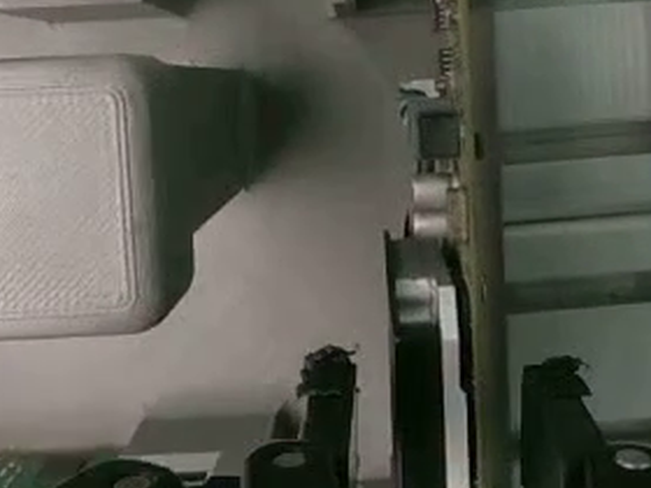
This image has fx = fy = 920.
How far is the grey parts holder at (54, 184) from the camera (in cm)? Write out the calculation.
Real span ≈ 2.8 cm
Edge pixels: (64, 60), (77, 334)
Apparent span = √((77 − 64)² + (334 − 60)²) = 274 px
Depth = focal length × real span / apparent span = 920 × 2.8 / 274 = 9.4 cm
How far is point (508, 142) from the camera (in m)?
0.239
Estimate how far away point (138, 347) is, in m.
0.233
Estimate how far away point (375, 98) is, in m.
0.233
